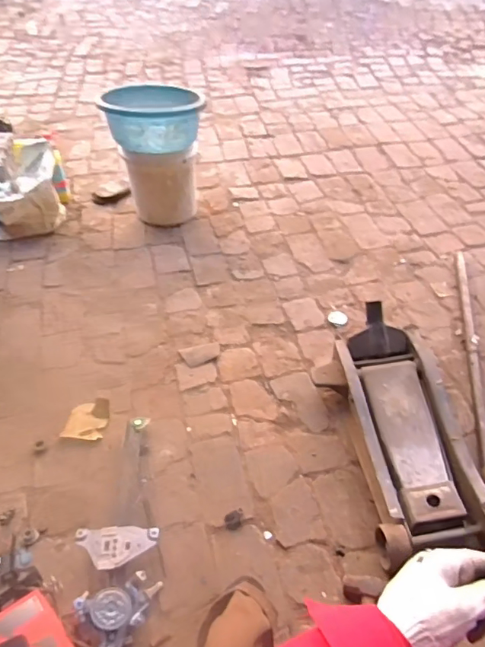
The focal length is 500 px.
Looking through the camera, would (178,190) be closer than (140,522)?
No

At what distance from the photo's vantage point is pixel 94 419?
121.3cm

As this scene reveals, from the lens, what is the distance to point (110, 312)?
5.019ft

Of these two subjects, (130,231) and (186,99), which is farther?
(130,231)

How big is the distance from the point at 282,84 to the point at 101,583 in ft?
8.300

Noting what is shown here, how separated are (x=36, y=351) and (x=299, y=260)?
84.6 centimetres

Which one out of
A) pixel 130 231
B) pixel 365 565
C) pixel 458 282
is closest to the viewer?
pixel 365 565

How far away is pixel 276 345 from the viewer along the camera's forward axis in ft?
4.601

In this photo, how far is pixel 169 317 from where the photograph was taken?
149.5 centimetres

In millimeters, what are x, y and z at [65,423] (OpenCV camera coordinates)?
(-428, 254, 1218)

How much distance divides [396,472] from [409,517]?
101 millimetres

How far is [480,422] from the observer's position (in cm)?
113.6

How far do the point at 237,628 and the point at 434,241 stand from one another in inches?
56.99

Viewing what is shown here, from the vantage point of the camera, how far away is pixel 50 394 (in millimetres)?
1309

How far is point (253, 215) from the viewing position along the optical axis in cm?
190.2

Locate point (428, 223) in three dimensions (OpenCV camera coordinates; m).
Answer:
(0.639, -0.322, 1.758)

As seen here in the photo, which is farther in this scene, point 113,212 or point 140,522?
point 113,212

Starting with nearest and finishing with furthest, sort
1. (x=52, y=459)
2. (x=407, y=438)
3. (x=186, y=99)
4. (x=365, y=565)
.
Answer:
(x=365, y=565) < (x=407, y=438) < (x=52, y=459) < (x=186, y=99)

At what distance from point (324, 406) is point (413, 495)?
0.332 meters

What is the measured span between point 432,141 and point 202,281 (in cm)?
123.7

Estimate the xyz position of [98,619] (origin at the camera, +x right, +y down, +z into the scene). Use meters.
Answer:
(-0.250, 0.515, 0.801)

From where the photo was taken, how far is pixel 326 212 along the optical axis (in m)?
1.862

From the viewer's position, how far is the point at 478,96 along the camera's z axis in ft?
7.932
